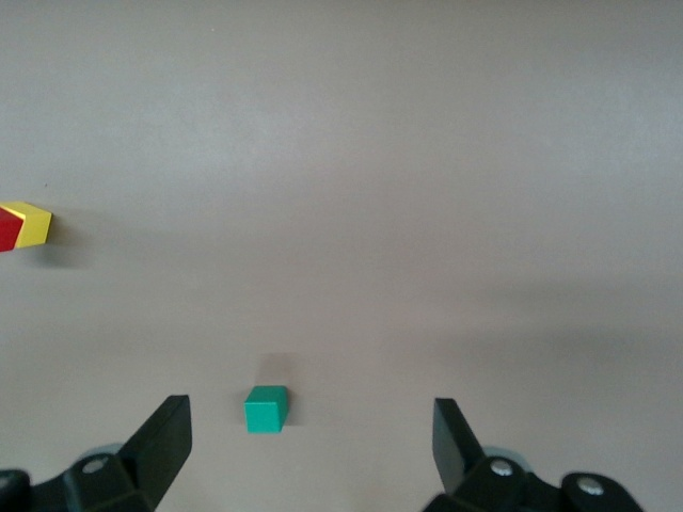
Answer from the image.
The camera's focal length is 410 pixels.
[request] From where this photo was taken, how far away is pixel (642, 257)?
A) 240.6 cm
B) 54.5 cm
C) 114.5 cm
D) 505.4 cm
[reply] B) 54.5 cm
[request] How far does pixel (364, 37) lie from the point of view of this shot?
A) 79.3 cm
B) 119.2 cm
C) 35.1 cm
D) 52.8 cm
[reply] D) 52.8 cm
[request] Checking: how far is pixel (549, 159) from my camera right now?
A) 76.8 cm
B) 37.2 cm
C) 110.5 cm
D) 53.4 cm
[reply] D) 53.4 cm
